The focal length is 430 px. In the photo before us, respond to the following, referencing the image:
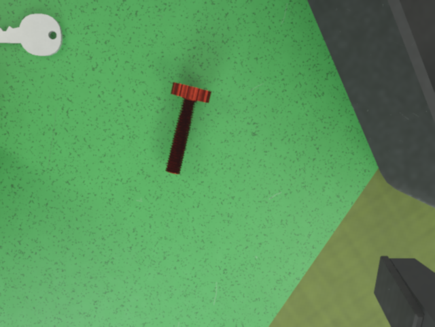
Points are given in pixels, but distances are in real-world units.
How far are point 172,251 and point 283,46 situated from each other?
12.3 cm

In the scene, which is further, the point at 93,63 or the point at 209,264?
the point at 209,264

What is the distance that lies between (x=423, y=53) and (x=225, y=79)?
104mm

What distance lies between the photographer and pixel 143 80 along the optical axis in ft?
0.701

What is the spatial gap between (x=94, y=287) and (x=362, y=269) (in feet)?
0.495

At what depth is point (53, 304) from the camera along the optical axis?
0.230 meters

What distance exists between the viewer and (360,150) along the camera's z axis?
231 mm

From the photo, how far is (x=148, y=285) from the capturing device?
0.234 meters

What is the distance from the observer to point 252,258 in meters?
0.237

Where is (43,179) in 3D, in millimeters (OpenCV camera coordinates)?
(-89, 8, 218)

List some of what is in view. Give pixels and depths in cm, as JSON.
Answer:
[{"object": "bolt", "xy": [184, 122], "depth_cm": 20.8}, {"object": "key", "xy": [35, 35], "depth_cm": 20.2}]

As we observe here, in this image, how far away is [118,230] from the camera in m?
0.226

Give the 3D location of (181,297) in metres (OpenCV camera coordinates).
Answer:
(-0.020, 0.074, 0.237)

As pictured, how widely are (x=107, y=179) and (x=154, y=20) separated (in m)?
0.083

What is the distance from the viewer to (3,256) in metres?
0.223

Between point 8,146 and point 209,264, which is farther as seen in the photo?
point 209,264

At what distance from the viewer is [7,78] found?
20.7 cm
